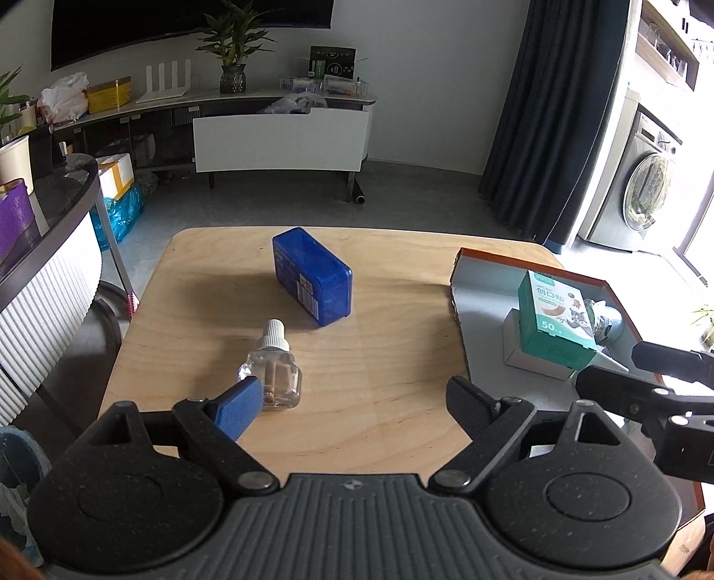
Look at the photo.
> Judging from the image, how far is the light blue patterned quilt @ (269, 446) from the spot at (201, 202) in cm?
not found
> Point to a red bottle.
not found
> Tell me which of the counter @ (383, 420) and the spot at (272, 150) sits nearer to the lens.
counter @ (383, 420)
